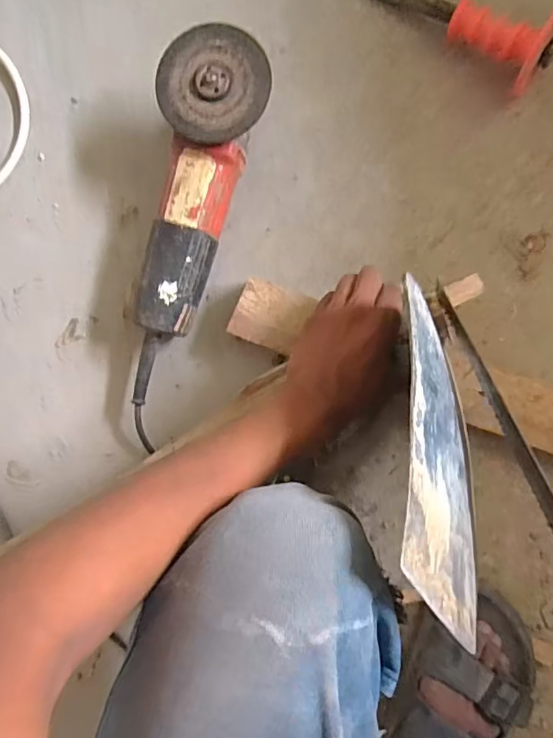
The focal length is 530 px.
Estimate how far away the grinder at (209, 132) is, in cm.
49.8
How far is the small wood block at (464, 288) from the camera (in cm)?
42.3
